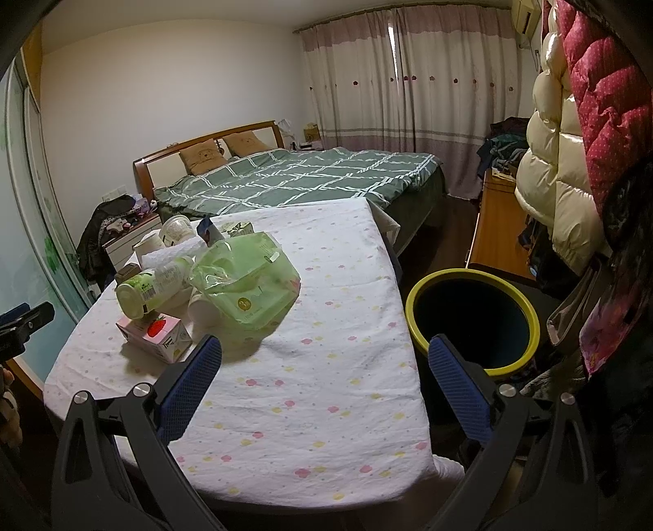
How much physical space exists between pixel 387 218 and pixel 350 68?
10.153 feet

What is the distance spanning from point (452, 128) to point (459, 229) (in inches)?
49.10

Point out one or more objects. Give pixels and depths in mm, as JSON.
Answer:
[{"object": "bin", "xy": [473, 319], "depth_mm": 425}]

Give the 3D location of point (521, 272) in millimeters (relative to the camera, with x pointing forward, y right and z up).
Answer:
(560, 574, -15)

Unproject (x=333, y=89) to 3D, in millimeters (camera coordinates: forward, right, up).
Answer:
(2772, 134, 2409)

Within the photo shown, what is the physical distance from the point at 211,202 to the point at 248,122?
1808 mm

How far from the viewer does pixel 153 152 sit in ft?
6.10

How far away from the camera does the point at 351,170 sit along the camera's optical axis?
1668 millimetres

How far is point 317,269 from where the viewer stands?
38.6 cm

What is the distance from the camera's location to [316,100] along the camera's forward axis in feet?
9.82

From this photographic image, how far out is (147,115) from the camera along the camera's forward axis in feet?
5.45

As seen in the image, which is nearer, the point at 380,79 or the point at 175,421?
the point at 175,421

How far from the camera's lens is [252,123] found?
266.5 cm

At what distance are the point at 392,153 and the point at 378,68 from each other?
4.695ft

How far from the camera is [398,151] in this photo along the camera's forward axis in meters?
2.76

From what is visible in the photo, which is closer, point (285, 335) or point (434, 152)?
point (285, 335)

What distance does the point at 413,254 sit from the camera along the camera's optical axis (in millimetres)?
1821

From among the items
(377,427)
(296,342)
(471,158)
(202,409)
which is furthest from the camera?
(471,158)
